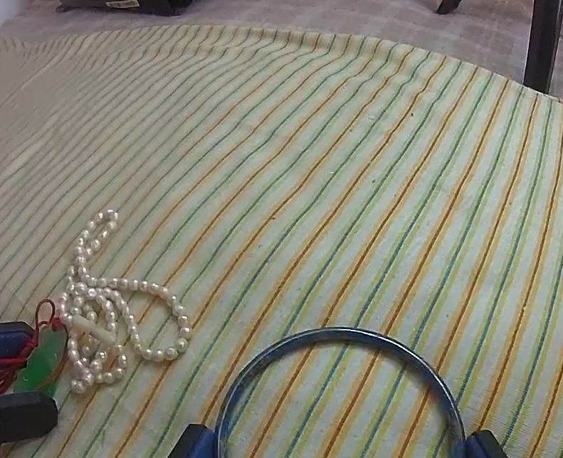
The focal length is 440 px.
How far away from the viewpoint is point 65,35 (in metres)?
0.343

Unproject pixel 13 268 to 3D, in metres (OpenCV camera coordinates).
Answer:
(-0.117, 0.011, 0.165)

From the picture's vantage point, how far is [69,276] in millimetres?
155

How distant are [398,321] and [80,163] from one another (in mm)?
169

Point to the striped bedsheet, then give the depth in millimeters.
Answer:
[330,177], 172 millimeters

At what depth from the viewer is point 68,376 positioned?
0.129 metres

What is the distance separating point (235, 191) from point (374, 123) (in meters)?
0.071

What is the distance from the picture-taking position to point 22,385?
128 millimetres

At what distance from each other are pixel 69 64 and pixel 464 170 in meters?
0.284

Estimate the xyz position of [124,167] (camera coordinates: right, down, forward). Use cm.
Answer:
(-7.3, -3.1, 19.4)

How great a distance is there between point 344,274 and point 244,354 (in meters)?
0.041

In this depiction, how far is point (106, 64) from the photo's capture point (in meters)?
0.273

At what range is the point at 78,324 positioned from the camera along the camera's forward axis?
137 mm

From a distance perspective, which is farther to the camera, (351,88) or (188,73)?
(188,73)

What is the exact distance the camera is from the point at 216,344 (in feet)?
0.428

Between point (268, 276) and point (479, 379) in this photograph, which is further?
point (268, 276)

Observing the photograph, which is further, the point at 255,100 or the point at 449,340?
the point at 255,100

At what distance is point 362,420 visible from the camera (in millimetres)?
110
